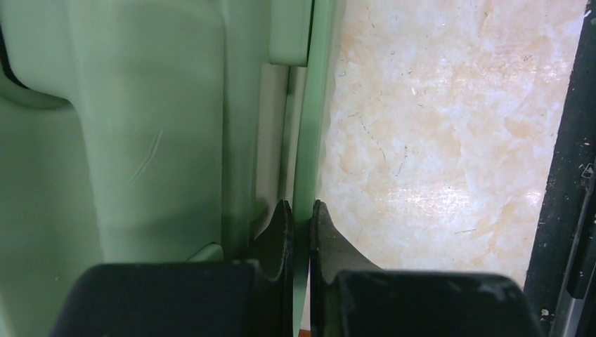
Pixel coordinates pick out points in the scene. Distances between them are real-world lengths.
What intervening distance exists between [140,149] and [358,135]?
0.238 m

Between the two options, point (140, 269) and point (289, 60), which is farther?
point (289, 60)

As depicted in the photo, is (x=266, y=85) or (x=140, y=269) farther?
(x=266, y=85)

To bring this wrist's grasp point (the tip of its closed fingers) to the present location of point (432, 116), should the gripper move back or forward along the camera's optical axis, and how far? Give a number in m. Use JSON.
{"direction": "forward", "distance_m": 0.121}

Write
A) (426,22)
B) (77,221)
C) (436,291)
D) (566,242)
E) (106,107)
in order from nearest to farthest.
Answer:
1. (436,291)
2. (106,107)
3. (77,221)
4. (426,22)
5. (566,242)

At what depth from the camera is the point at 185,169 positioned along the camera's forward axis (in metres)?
0.084

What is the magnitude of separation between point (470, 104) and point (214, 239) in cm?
24.9

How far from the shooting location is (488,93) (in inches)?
9.94

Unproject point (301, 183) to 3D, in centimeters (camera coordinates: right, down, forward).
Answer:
(-0.1, 0.6, 12.2)

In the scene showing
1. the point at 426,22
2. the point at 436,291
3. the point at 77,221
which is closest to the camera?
the point at 436,291

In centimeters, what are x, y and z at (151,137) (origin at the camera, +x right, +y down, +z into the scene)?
(-3.8, -0.8, 7.6)

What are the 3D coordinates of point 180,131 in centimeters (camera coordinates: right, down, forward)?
(-3.3, -1.0, 8.1)

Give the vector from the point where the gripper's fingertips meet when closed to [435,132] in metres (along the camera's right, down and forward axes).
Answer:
(0.120, -0.052, 0.124)

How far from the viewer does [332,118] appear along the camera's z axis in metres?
0.294

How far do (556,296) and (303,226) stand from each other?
1.110 ft

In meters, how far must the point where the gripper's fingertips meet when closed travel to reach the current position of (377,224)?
0.191

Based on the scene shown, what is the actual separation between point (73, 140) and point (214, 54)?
0.156ft

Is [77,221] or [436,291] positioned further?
[77,221]

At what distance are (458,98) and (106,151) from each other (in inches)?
10.47

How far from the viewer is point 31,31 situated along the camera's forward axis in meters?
0.075

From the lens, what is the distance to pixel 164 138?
0.078 metres

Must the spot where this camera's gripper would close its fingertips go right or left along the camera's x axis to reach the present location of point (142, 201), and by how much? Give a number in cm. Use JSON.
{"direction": "left", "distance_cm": 4.2}

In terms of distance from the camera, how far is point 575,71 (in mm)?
233

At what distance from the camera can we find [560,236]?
11.07 inches

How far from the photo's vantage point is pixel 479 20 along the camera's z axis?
237 mm

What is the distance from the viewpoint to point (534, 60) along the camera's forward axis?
0.236m
